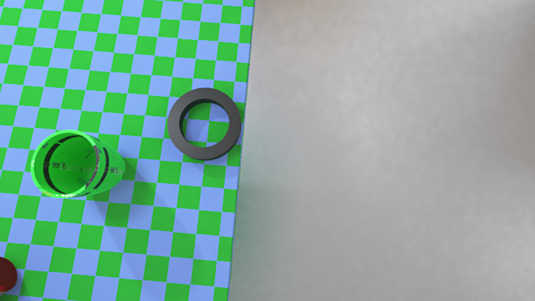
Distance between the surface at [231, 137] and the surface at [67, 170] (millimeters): 238 mm
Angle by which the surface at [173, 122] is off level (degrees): 0°
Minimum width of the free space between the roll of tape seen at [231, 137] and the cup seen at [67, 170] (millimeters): 77 mm
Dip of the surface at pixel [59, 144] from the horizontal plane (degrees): 88°
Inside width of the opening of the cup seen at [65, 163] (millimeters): 76 mm
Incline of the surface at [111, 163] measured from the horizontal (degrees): 87°
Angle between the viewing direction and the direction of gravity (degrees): 8°
